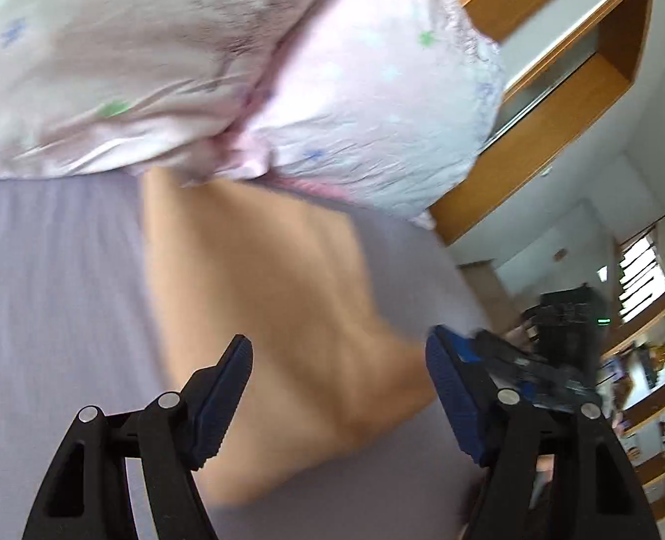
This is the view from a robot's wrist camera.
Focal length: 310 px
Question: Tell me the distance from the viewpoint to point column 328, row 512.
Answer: 18.0 cm

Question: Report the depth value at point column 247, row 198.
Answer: 32.6 cm

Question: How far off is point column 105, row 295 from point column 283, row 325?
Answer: 15.1 cm

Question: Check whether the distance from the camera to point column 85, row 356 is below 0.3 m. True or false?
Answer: true

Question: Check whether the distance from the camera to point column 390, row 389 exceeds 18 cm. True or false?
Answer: true

